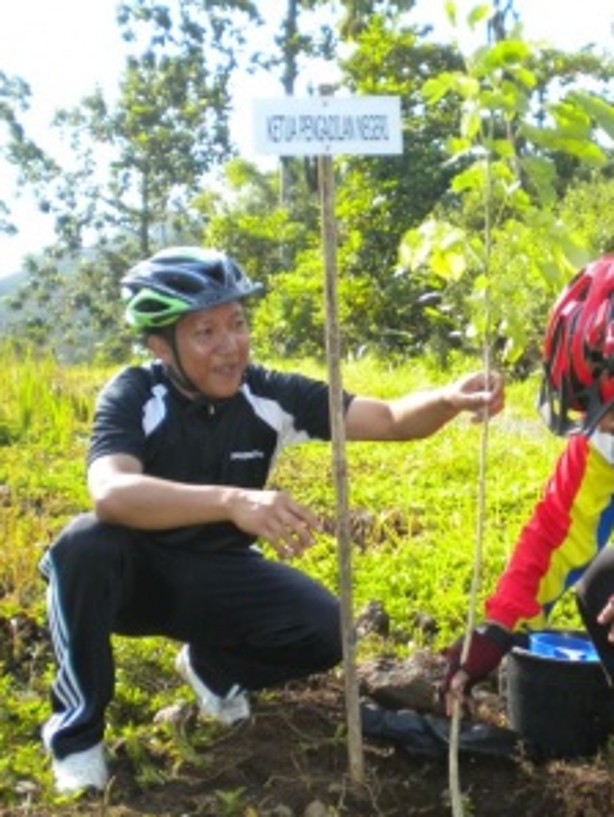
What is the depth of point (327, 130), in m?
2.35
